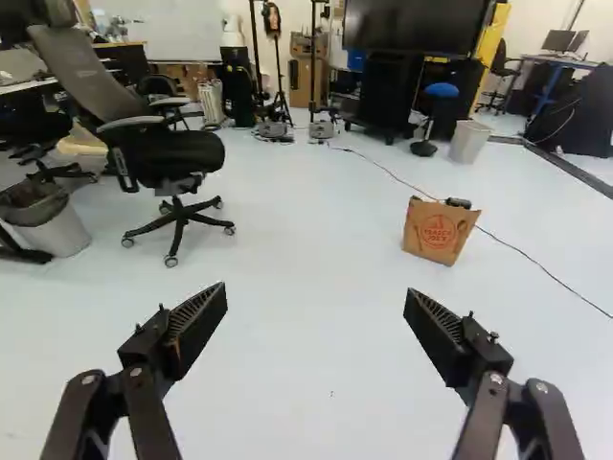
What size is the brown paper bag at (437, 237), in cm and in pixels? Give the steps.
Physical size ~ 33.9 cm
Edges: (433, 261), (445, 204)
Size in the image = sqrt((445 - 433)**2 + (261 - 204)**2) = 58 px
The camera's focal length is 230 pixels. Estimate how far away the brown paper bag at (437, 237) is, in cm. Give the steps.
Distance from the camera = focal length * physical size / size in the image = 230 * 33.9 / 58 = 134.4 cm
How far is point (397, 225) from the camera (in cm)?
165.8
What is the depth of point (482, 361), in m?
0.112
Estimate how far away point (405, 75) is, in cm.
252.2
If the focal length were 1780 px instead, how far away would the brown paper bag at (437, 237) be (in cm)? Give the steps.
Distance from the camera = focal length * physical size / size in the image = 1780 * 33.9 / 58 = 1040.4 cm
